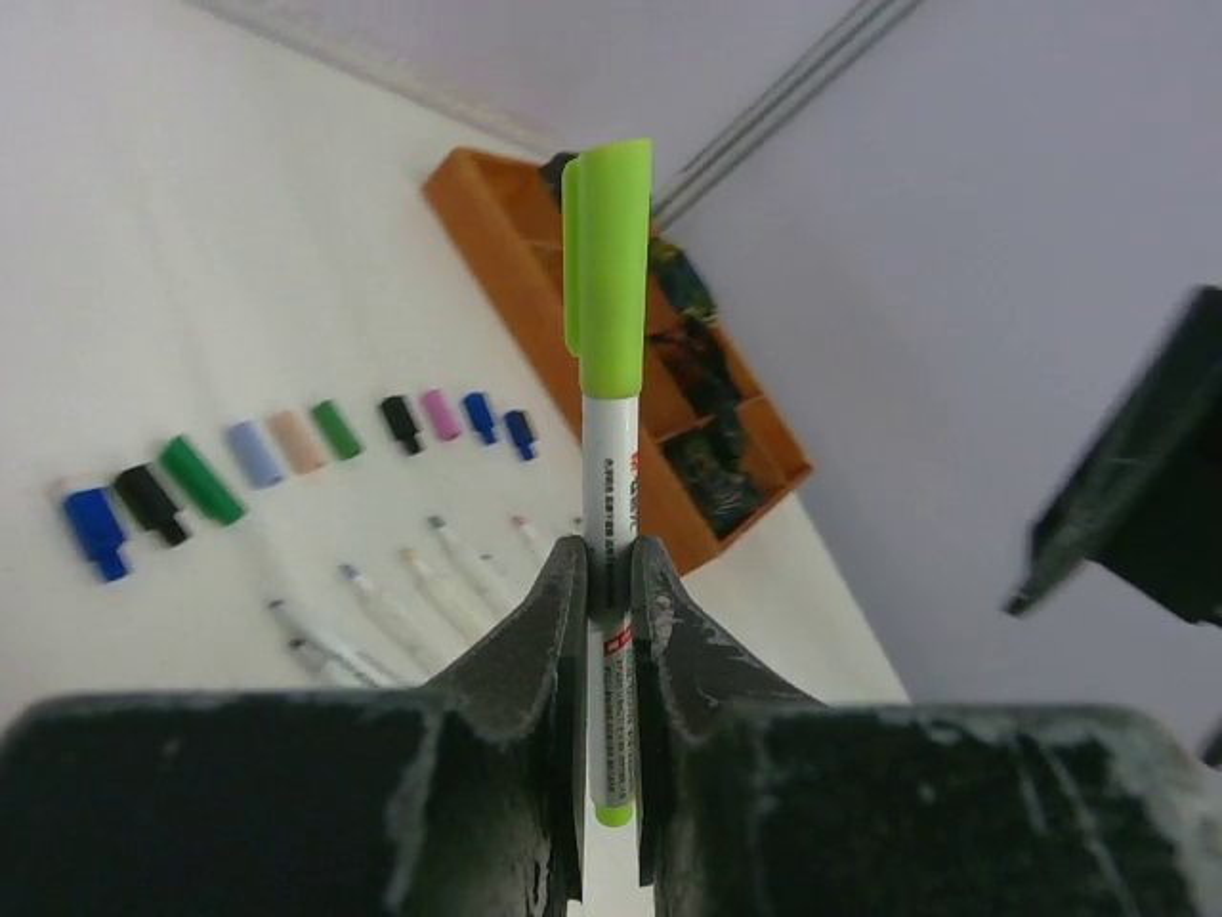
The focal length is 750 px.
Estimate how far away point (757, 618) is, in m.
0.595
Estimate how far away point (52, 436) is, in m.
0.278
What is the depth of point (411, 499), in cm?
39.3
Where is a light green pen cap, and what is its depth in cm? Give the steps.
Position in the image: (608, 180)
Edges: (607, 146), (607, 398)
Apparent span = 398 - 146 = 252 px
True span ≈ 4.0 cm
Depth = focal length × true span / apparent span = 750 × 4.0 / 252 = 11.9 cm
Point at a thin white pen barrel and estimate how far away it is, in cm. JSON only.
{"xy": [608, 421], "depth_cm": 13.1}
